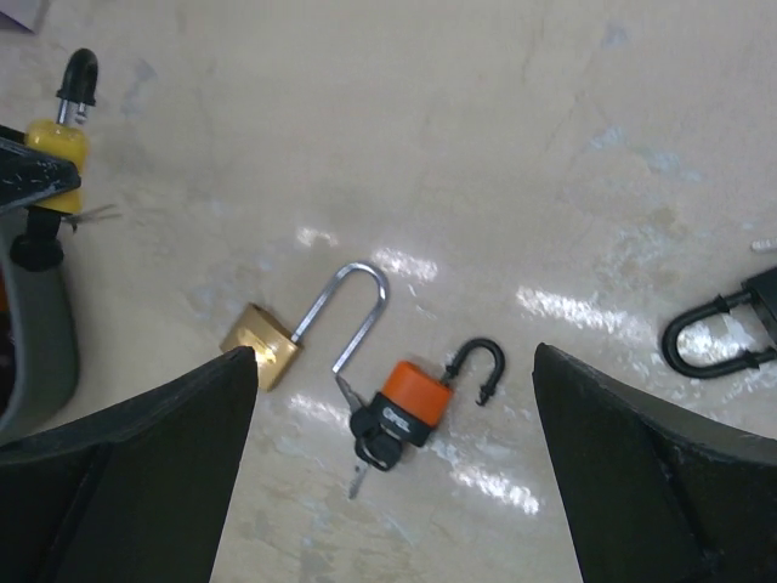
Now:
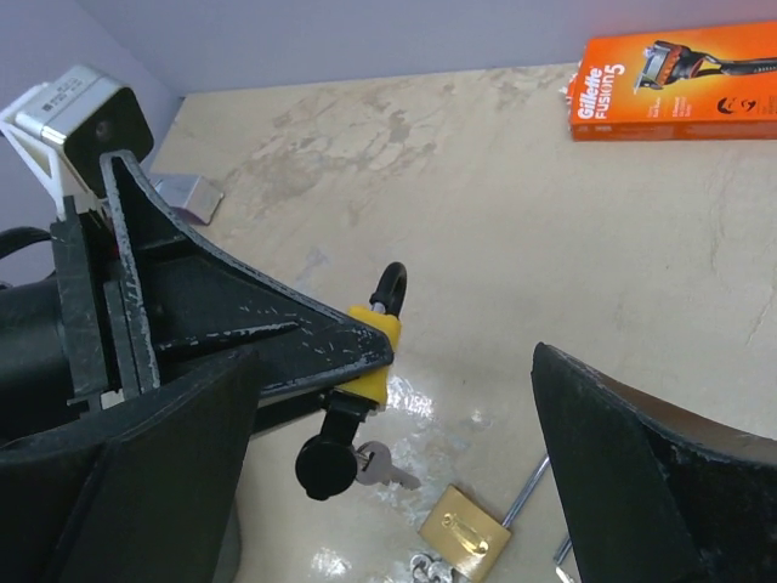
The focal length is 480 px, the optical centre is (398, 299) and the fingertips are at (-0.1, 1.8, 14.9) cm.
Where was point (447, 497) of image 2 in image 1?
[244, 314]
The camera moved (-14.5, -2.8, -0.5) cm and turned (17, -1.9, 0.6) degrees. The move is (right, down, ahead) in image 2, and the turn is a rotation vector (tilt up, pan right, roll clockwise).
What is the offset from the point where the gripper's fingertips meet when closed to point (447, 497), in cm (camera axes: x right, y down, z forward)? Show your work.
In image 1: (244, 314)
Lens distortion: small
Corrected for the turn = (244, 314) rotated by (-17, 1.9, -0.6) degrees = (254, 463)
Parallax in x = 254 - 447 = -193 px
Pixels from centre = 254 - 398 = -144 px
Depth = (focal length · move right - pixels from centre · move ahead) / parallax = (480 · (-14.5) - (-144) · (-0.5)) / (-193) = (-6960 - 72) / (-193) = -7032 / (-193) = 36.4 cm
Right of the camera ≈ 3.8 cm
Down from the camera ≈ 15.2 cm
Offset = (right, down, depth) - fingertips = (3.8, 15.2, 36.4) - (-0.1, 1.8, 14.9) = (3.9, 13.4, 21.5) cm
If I closed now, would that point be between the fingertips? no
